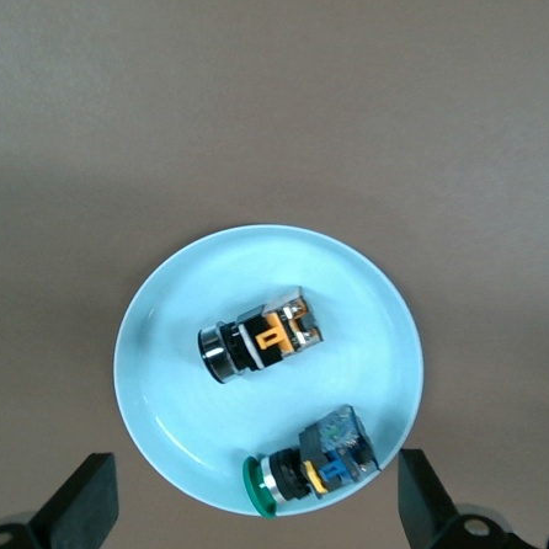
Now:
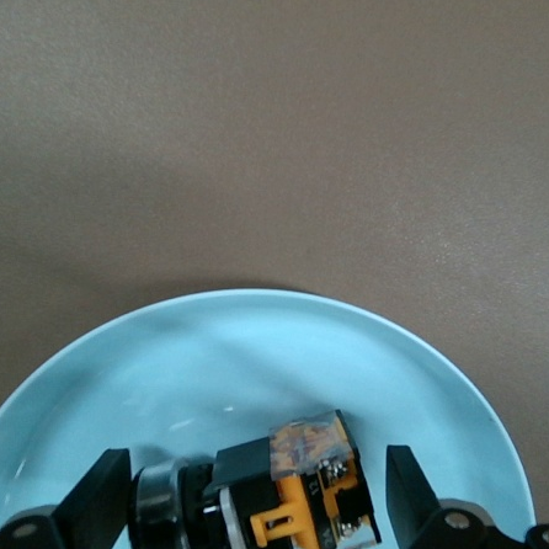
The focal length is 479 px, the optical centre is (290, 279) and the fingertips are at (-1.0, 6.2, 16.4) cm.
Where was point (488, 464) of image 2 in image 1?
[386, 303]
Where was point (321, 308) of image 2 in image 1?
[280, 231]
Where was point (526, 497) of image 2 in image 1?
[410, 320]
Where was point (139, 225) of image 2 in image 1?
[175, 205]
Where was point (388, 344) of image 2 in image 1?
[320, 245]
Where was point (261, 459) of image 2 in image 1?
[258, 311]
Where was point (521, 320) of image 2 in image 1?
[398, 220]
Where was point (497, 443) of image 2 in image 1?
[388, 290]
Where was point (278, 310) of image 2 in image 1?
[261, 236]
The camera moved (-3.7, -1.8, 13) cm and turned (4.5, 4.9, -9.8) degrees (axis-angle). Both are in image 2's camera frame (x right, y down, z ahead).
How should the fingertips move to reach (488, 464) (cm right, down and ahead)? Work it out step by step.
Match in image 1: (386, 303)
Lens distortion: small
With the camera's turn undone = (386, 303) rotated by (-4.5, -4.9, 9.8) degrees = (336, 353)
Parallax in x = 336 - 488 = -152 px
Pixels from centre = 336 - 290 = 46 px
Depth = (focal length * move right - pixels from centre * move ahead) / parallax = (479 * (-3.7) - 46 * 13) / (-152) = (-1772.3 - 598) / (-152) = -2370.3 / (-152) = 15.6 cm
Right of the camera = (x - centre x) * depth / focal length = (488 - 290) * 15.6 / 479 = 6.4 cm
Down from the camera = (y - centre y) * depth / focal length = (464 - 279) * 15.6 / 479 = 6.0 cm
From the fingertips = (right, down, depth) - fingertips = (6.4, 6.0, 15.6) - (-1.0, 6.2, 16.4) = (7.4, -0.2, -0.8) cm
Between the fingers? no
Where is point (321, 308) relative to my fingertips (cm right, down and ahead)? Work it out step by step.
Match in image 1: (280, 231)
Lens distortion: small
With the camera's turn undone = (280, 231) rotated by (-4.5, -4.9, 9.8) degrees = (244, 264)
Parallax in x = 244 - 321 = -77 px
Pixels from centre = 244 - 290 = -46 px
Depth = (focal length * move right - pixels from centre * move ahead) / parallax = (479 * (-3.7) - (-46) * 13) / (-77) = (-1772.3 - (-598)) / (-77) = -1174.3 / (-77) = 15.3 cm
Right of the camera = (x - centre x) * depth / focal length = (321 - 290) * 15.3 / 479 = 1.0 cm
Down from the camera = (y - centre y) * depth / focal length = (308 - 279) * 15.3 / 479 = 0.9 cm
From the fingertips = (right, down, depth) - fingertips = (1.0, 0.9, 15.3) - (-1.0, 6.2, 16.4) = (2.0, -5.3, -1.1) cm
Between the fingers? no
